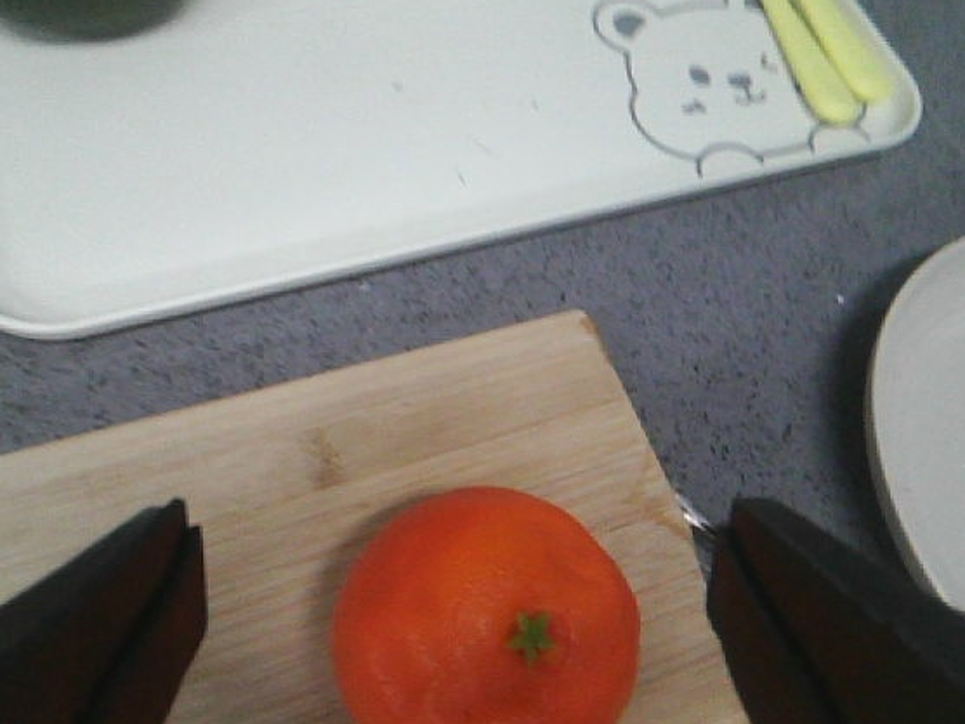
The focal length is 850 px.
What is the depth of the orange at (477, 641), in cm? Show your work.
True size ≈ 6.7 cm
Edge pixels: (347, 576), (622, 714)
Size in the image = √((622 − 347)² + (714 − 576)²) = 308 px
Distance from the camera = focal length × true size / size in the image = 850 × 6.7 / 308 = 18.5 cm
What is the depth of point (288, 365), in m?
0.271
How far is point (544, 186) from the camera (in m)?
0.318
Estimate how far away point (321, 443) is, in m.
0.247
